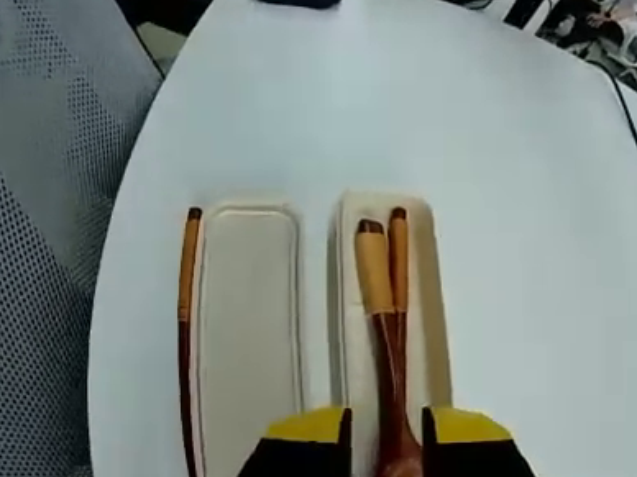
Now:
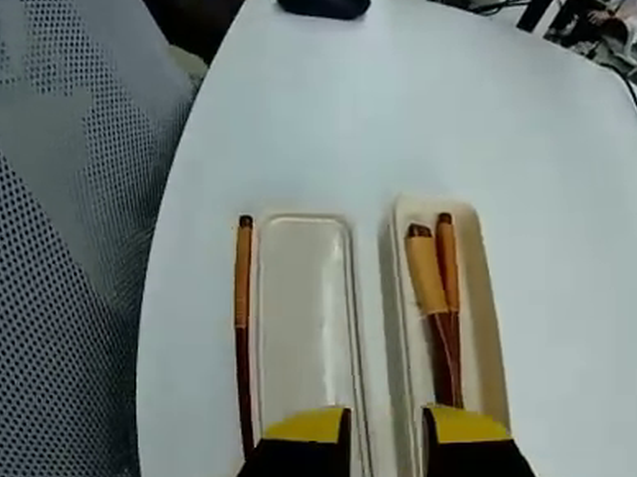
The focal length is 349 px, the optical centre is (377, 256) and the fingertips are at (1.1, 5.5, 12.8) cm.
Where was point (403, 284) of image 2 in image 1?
[349, 282]
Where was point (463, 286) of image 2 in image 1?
[413, 285]
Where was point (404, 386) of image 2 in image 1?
[343, 387]
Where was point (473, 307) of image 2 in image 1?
[422, 307]
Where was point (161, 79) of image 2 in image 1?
[125, 67]
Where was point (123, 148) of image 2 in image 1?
[85, 137]
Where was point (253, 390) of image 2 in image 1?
[193, 386]
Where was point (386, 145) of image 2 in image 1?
[346, 137]
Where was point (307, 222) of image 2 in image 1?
[254, 214]
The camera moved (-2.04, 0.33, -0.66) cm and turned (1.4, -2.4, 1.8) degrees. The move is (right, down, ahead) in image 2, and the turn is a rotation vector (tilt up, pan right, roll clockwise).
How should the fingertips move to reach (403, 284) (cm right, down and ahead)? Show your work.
Match in image 1: (349, 282)
Lens distortion: small
With the camera's turn undone = (349, 282) rotated by (-1.4, 2.4, -1.8) degrees = (365, 291)
Shift in x = 365 - 403 = -38 px
Pixels from centre = 365 - 377 = -12 px
Depth = (focal length * move right - pixels from centre * move ahead) / shift = (349 * (-2.04) - (-12) * (-0.66)) / (-38) = (-711.96 - 7.92) / (-38) = -719.88 / (-38) = 18.9 cm
Right of the camera = (x - centre x) * depth / focal length = (403 - 377) * 18.9 / 349 = 1.4 cm
Down from the camera = (y - centre y) * depth / focal length = (284 - 256) * 18.9 / 349 = 1.5 cm
From the fingertips = (right, down, depth) - fingertips = (1.4, 1.5, 18.9) - (1.1, 5.5, 12.8) = (0.3, -4.0, 6.1) cm
Between the fingers? no
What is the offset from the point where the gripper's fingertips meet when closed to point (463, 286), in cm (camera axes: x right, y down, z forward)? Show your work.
Match in image 1: (413, 285)
Lens distortion: small
With the camera's turn undone = (413, 285) rotated by (-1.4, 2.4, -1.8) degrees = (429, 292)
Shift in x = 429 - 463 = -34 px
Pixels from centre = 429 - 377 = 52 px
Depth = (focal length * move right - pixels from centre * move ahead) / shift = (349 * (-2.04) - 52 * (-0.66)) / (-34) = (-711.96 - (-34.32)) / (-34) = -677.64 / (-34) = 19.9 cm
Right of the camera ~ 5.1 cm
Down from the camera ~ 1.7 cm
From the fingertips = (right, down, depth) - fingertips = (5.1, 1.7, 19.9) - (1.1, 5.5, 12.8) = (4.0, -3.8, 7.1) cm
Between the fingers? no
